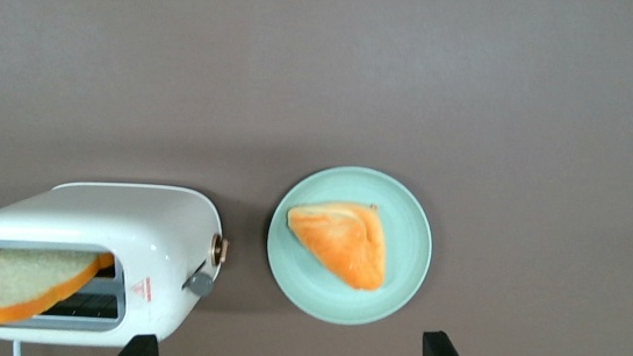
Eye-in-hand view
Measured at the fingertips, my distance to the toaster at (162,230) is 30.7 centimetres.
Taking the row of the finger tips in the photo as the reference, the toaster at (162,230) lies above it.
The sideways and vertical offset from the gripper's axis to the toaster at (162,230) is 14.5 centimetres to the left and 3.3 centimetres down.
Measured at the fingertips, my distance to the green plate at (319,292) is 42.9 centimetres.
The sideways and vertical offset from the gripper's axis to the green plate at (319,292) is 0.3 centimetres to the right and 14.8 centimetres down.
